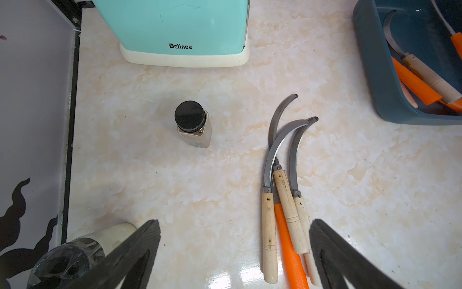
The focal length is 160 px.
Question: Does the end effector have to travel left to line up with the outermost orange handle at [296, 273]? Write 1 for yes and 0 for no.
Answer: 0

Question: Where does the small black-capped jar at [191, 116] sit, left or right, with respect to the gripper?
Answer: Left.

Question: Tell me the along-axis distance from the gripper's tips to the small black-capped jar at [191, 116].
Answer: 15.3 centimeters.

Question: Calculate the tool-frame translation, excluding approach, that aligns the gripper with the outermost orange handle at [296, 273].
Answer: 10.0 centimeters to the right; 20.6 centimeters down.

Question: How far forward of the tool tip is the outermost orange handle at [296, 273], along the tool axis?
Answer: 7.5 centimeters.

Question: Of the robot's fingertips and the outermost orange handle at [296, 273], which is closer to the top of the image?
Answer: The robot's fingertips.

